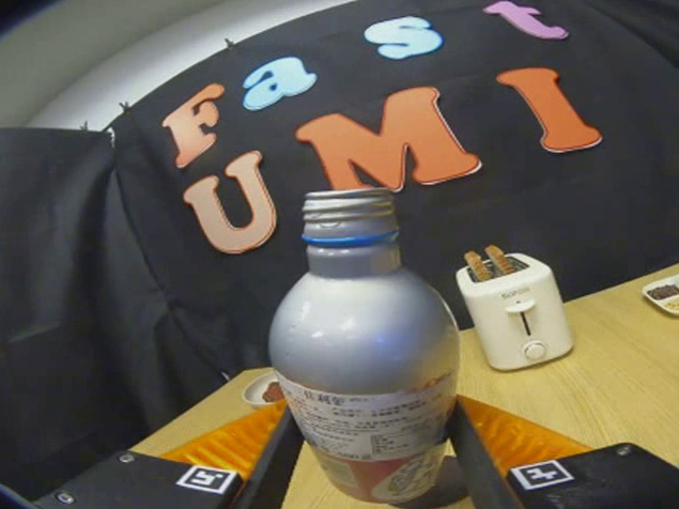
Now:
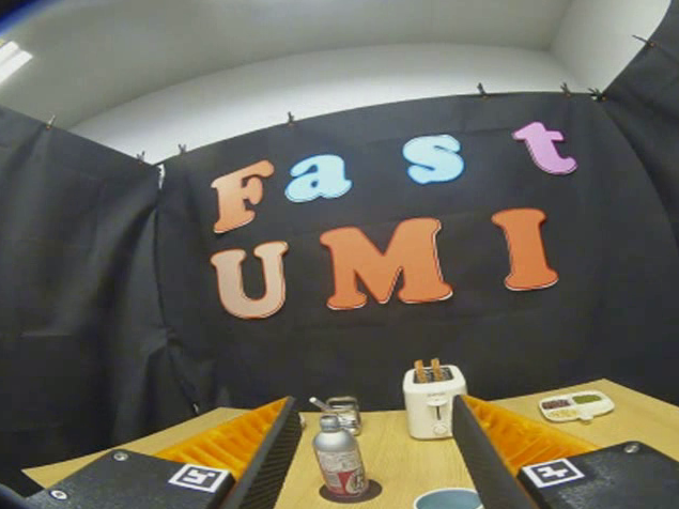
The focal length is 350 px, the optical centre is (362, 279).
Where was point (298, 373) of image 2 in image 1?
hidden
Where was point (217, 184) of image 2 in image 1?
[168, 121]
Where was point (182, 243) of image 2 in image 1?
[150, 192]
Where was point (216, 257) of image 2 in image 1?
[188, 193]
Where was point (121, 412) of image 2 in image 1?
[146, 399]
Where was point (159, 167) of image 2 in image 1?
[108, 131]
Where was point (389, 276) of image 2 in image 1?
[395, 157]
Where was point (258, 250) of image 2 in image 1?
[229, 170]
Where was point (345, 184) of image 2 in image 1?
[309, 78]
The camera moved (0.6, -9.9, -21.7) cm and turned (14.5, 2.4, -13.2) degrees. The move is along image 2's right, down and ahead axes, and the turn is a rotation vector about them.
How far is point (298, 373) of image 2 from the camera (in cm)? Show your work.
Same point in image 1: hidden, so can't triangulate
Depth ≈ 116.8 cm
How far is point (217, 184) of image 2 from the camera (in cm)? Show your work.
Same point in image 1: (168, 121)
Lens distortion: too large to triangulate
Depth ≈ 138.5 cm
